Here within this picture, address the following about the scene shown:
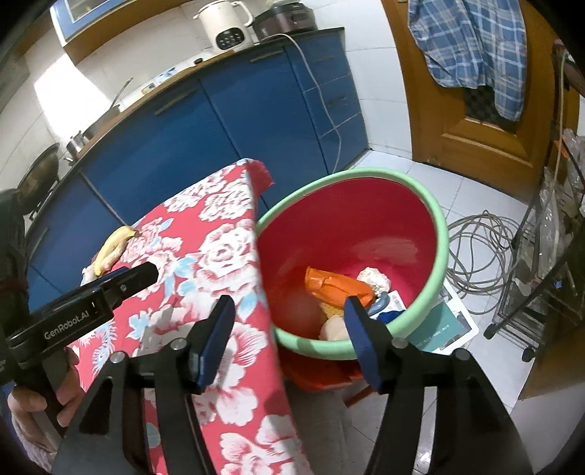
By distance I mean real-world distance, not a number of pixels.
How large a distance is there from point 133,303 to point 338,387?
0.32 meters

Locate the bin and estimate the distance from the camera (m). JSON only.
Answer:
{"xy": [350, 234], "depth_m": 0.379}

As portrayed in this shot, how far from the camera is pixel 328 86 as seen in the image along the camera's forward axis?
86.5 centimetres

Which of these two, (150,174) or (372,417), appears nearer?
(372,417)

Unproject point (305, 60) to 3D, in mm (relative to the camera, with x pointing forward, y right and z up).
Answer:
(721, 61, 770)

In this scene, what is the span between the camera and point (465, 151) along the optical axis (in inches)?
29.75

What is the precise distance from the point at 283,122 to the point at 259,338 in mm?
853

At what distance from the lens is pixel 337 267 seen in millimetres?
441

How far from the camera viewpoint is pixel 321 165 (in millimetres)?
1049

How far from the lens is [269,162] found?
862mm

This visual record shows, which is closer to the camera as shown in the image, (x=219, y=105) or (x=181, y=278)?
(x=181, y=278)

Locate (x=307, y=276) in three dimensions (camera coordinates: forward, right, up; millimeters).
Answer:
(403, 30, -62)

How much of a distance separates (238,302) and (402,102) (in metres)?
1.17

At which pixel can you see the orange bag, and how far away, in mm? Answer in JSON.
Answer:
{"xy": [336, 287], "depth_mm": 379}

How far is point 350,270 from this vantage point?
1.466 feet

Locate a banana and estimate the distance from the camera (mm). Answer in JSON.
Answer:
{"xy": [113, 242], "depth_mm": 402}

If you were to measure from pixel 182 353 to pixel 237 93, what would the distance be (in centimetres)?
81.7

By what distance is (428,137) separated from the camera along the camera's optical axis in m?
0.88

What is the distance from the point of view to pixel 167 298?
0.25m

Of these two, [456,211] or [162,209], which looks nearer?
[162,209]
